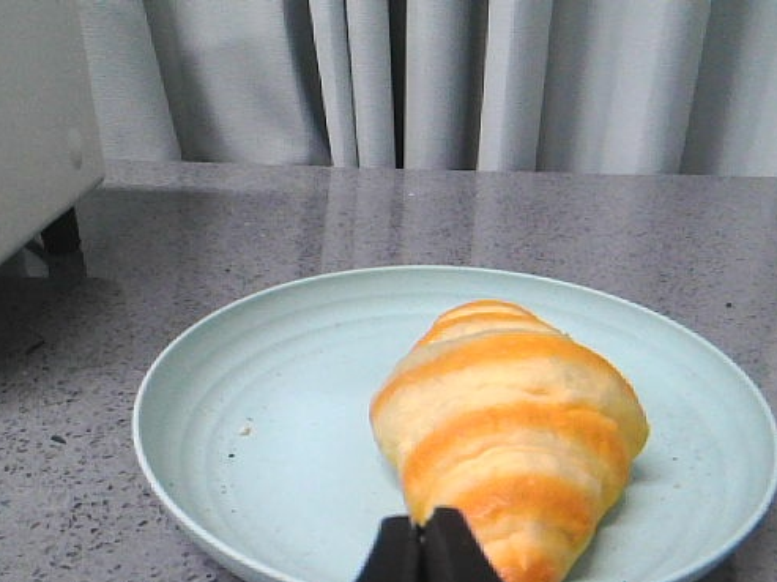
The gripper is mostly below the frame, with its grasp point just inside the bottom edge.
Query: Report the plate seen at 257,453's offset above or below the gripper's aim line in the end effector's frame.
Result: Down by 48 mm
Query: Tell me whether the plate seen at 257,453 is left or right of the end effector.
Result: Left
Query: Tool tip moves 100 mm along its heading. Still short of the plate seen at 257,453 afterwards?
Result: Yes
